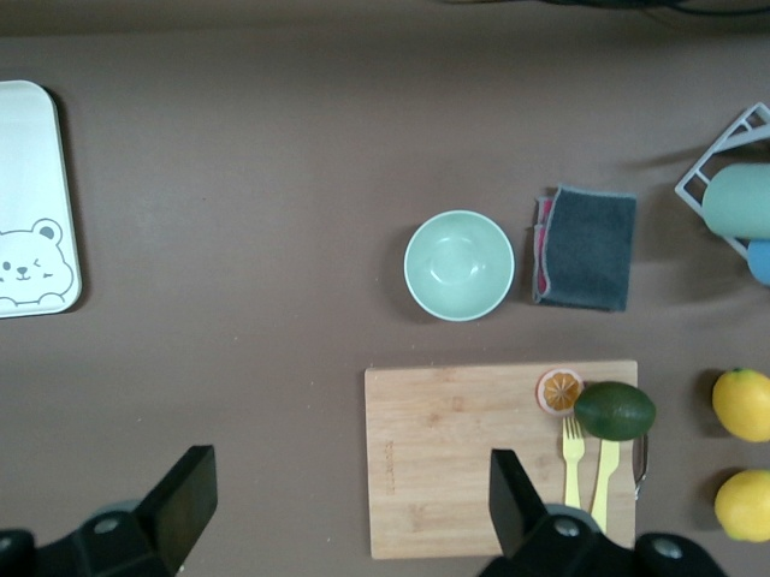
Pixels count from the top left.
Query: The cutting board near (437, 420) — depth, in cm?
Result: around 56.1 centimeters
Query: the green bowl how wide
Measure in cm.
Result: around 12.0 centimeters
